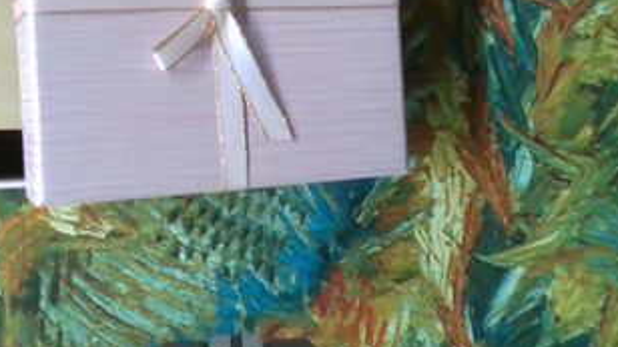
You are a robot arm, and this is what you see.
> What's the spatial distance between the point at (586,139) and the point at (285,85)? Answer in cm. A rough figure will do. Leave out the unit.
16
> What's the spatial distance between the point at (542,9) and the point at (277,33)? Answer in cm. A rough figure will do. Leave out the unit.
15
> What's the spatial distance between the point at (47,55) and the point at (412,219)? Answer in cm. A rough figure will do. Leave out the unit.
19
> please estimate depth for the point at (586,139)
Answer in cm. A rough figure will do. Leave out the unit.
43
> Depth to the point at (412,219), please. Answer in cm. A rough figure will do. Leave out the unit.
43
